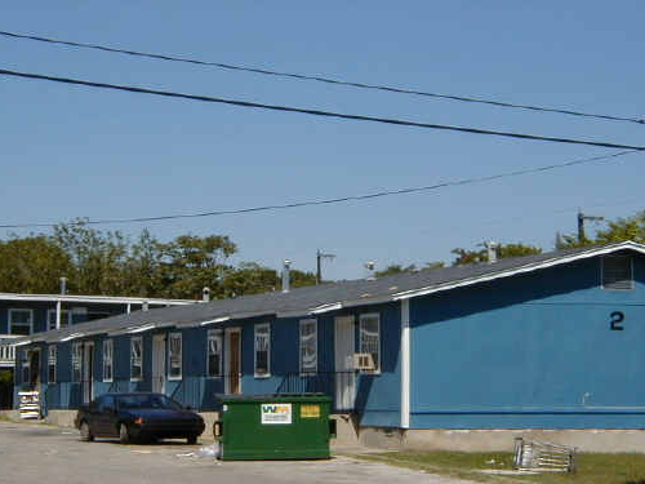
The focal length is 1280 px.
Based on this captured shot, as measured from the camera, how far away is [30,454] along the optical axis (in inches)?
980

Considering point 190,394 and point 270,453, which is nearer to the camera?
point 270,453

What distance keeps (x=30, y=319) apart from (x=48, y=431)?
57.2ft

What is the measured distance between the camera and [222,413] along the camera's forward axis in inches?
910

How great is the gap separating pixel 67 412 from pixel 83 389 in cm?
205

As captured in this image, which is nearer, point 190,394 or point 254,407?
point 254,407

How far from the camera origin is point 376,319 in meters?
28.2

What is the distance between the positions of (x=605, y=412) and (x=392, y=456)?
5886mm

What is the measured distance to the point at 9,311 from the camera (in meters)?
53.3

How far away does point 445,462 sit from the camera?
75.0 ft

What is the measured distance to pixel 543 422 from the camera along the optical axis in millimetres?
27302

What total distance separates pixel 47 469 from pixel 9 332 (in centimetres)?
3341

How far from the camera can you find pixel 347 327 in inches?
1162

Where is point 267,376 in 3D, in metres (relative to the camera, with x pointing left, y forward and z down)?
(1.41, 33.00, 3.45)

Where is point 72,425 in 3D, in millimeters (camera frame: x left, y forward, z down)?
(8107, 41711, 5949)

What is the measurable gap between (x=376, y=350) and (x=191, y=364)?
1064 cm

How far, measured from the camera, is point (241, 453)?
907 inches

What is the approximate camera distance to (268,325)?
33.3m

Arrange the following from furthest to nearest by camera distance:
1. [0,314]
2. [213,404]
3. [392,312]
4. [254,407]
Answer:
1. [0,314]
2. [213,404]
3. [392,312]
4. [254,407]

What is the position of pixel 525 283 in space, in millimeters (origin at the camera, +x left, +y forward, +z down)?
(-4382, 27708, 890)

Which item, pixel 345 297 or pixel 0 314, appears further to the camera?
pixel 0 314

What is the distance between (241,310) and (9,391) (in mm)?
22184

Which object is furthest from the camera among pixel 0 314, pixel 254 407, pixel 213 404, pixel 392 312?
pixel 0 314
